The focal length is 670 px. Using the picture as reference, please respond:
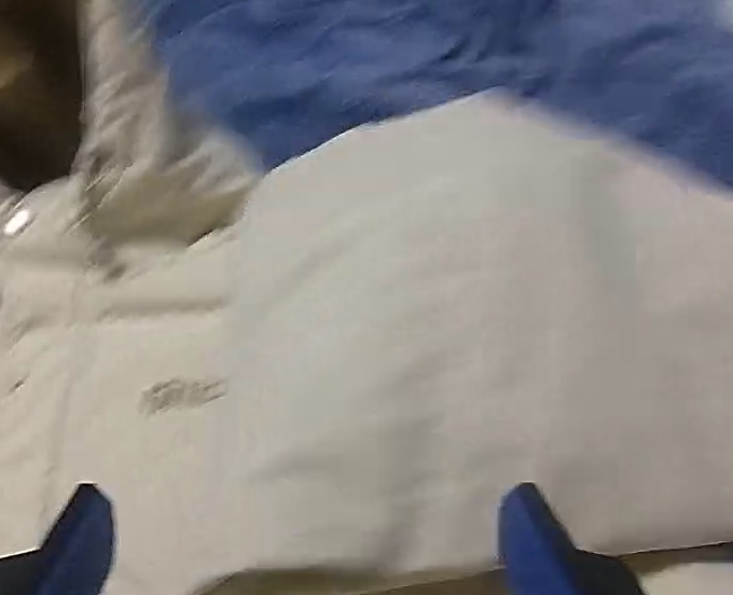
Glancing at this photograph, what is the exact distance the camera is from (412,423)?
0.179 meters

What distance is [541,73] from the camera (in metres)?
0.505

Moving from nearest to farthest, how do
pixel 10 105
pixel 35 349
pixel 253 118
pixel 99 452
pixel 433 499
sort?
pixel 433 499 → pixel 99 452 → pixel 35 349 → pixel 10 105 → pixel 253 118

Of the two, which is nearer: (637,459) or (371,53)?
(637,459)

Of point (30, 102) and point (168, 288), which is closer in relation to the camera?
point (168, 288)

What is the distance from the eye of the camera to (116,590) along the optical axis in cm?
22.3

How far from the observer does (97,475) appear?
270 mm

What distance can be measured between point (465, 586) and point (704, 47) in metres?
0.379

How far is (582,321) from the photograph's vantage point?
7.61 inches

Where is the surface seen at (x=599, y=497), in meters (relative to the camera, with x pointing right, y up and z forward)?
(0.068, -0.056, 0.178)

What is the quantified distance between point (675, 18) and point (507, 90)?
0.147 m

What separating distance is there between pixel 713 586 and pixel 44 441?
0.294 m

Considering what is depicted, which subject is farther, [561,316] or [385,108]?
[385,108]

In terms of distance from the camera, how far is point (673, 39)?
0.407m

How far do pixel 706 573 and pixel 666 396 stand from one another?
0.058 metres

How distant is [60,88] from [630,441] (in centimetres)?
45.8

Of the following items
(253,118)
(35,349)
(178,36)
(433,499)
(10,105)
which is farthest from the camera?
(178,36)

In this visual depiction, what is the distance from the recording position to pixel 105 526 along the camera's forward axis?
0.103 meters

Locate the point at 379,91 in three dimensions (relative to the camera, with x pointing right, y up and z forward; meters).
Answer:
(0.012, 0.157, 0.493)

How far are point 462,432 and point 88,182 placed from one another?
0.958ft

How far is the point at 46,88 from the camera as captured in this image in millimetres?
446

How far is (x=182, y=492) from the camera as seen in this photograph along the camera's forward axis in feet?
0.830

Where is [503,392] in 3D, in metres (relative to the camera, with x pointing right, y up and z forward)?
(0.039, -0.026, 0.184)
